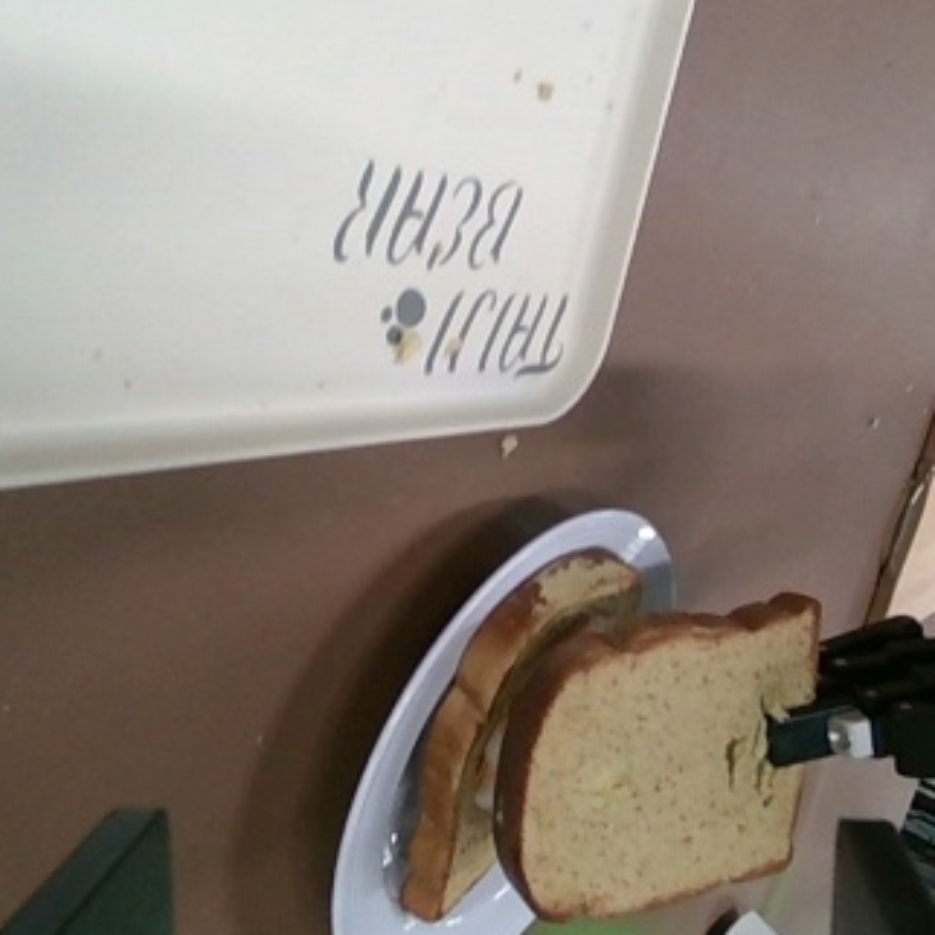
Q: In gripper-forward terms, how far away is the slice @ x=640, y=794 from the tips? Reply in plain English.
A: Along the gripper's pointing direction, the slice @ x=640, y=794 lies ahead of the fingertips by 25.3 centimetres.
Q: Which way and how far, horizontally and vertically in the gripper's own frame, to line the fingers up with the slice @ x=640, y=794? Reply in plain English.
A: To center the slice @ x=640, y=794 on the tool axis, the gripper moves 3.4 centimetres right and 9.0 centimetres down.
